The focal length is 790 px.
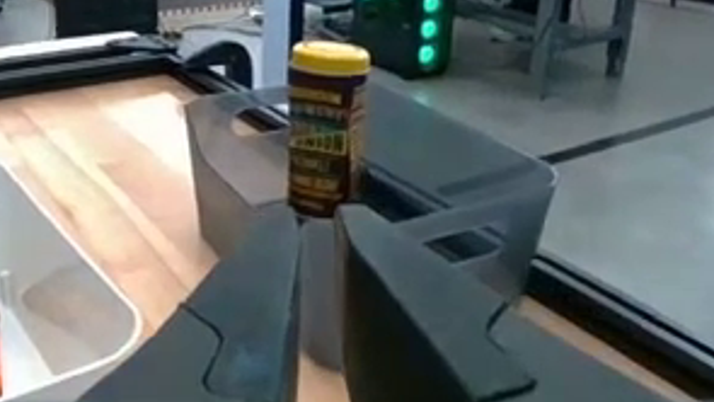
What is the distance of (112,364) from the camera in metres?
0.253

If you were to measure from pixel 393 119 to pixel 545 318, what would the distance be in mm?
165

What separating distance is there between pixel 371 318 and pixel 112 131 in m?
0.612

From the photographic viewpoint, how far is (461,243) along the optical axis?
40.8 cm

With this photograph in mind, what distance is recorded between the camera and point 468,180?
0.481 meters

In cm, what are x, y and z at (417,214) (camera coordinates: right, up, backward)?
(3.6, -0.7, -51.9)

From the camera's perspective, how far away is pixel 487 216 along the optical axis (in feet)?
1.288

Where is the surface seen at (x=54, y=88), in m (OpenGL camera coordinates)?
(-0.313, 0.115, -0.770)

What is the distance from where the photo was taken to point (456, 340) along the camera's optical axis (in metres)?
0.072

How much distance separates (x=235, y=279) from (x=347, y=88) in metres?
0.428

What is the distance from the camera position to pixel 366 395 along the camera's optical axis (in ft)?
0.308

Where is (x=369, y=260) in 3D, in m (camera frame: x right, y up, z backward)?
(0.001, -0.006, -0.090)

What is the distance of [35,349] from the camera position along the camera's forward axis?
1.208 ft

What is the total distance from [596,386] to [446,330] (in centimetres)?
1.3

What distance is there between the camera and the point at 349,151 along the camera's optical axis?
0.524 m

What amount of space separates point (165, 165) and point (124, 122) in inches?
4.29

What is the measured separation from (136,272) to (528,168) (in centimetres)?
22.5

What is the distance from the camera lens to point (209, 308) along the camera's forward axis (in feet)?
0.240
